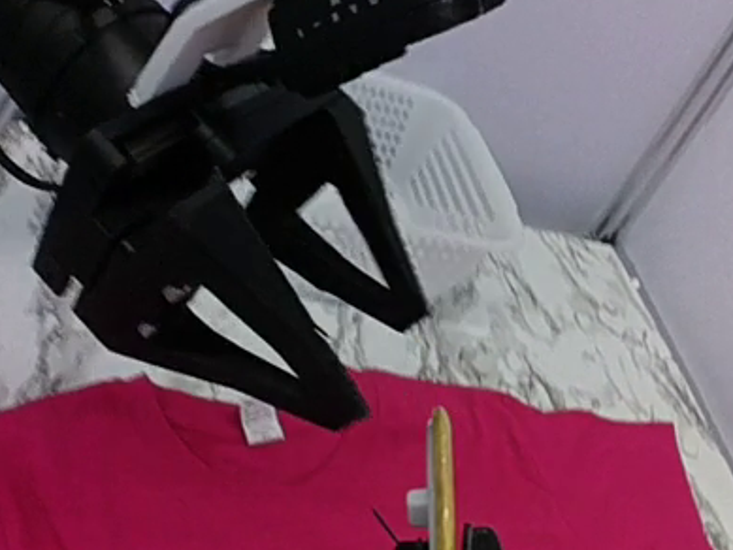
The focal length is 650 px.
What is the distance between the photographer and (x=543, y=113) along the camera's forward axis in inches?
28.26

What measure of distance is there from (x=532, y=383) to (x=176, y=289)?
43.8 cm

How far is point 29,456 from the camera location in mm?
332

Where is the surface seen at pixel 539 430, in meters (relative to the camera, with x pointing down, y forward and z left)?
(0.127, 0.505, -0.139)

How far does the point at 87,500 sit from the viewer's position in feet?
1.087

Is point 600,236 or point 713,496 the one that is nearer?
point 713,496

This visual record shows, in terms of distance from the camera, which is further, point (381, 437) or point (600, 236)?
point (600, 236)

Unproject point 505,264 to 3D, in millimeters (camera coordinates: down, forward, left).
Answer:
(-10, 668, -145)

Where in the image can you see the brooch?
[438, 473]

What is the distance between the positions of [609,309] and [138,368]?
496 millimetres

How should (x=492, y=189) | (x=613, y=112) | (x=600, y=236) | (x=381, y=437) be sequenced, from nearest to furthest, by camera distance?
1. (x=381, y=437)
2. (x=492, y=189)
3. (x=613, y=112)
4. (x=600, y=236)

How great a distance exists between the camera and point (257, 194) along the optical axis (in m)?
0.233

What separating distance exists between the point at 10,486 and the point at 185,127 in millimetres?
265

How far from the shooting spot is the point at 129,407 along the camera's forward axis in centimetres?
38.2

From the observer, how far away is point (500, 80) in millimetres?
682

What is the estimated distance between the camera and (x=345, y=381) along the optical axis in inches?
7.27

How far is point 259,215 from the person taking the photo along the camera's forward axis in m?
0.234

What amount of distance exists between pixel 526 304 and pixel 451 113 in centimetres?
21.1
